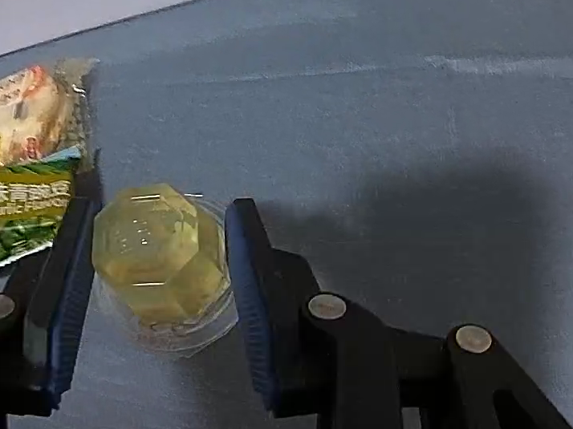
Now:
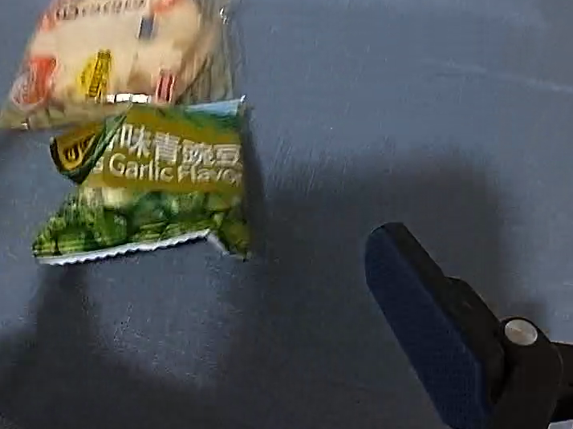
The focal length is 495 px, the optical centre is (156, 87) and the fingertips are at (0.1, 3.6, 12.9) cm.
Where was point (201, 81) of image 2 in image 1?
[62, 138]
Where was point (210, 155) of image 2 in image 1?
[48, 191]
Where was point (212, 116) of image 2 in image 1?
[54, 163]
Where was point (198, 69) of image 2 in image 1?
[59, 130]
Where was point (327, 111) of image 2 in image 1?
[153, 139]
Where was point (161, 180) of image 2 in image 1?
[15, 214]
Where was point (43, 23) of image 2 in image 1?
out of view
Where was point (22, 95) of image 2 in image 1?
out of view
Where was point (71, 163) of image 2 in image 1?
out of view
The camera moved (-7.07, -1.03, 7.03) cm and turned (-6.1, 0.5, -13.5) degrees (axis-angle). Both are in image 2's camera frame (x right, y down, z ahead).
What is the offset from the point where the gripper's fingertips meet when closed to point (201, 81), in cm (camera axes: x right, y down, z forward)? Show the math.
Same point in image 1: (62, 138)
Lens distortion: small
With the camera's turn undone = (62, 138) rotated by (6.1, -0.5, 13.5) degrees = (55, 62)
Parallax in x = 55 - 201 = -146 px
Pixels from centre = 55 - 156 = -101 px
Depth = (focal length * move right - pixels from centre * move ahead) / parallax = (495 * (-7.07) - (-101) * 7.03) / (-146) = (-3499.65 - (-710.03)) / (-146) = -2789.62 / (-146) = 19.1 cm
Right of the camera = (x - centre x) * depth / focal length = (201 - 156) * 19.1 / 495 = 1.7 cm
Down from the camera = (y - centre y) * depth / focal length = (81 - 87) * 19.1 / 495 = -0.2 cm
Offset = (right, down, depth) - fingertips = (1.7, -0.2, 19.1) - (0.1, 3.6, 12.9) = (1.6, -3.8, 6.2) cm
Between the fingers? no
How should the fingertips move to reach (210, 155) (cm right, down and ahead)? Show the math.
Same point in image 1: (48, 191)
Lens distortion: small
With the camera's turn undone = (48, 191) rotated by (6.1, -0.5, 13.5) degrees = (30, 110)
Parallax in x = 30 - 210 = -180 px
Pixels from centre = 30 - 156 = -126 px
Depth = (focal length * move right - pixels from centre * move ahead) / parallax = (495 * (-7.07) - (-126) * 7.03) / (-180) = (-3499.65 - (-885.78)) / (-180) = -2613.87 / (-180) = 14.5 cm
Right of the camera = (x - centre x) * depth / focal length = (210 - 156) * 14.5 / 495 = 1.6 cm
Down from the camera = (y - centre y) * depth / focal length = (155 - 87) * 14.5 / 495 = 2.0 cm
Offset = (right, down, depth) - fingertips = (1.6, 2.0, 14.5) - (0.1, 3.6, 12.9) = (1.5, -1.6, 1.6) cm
Between the fingers? no
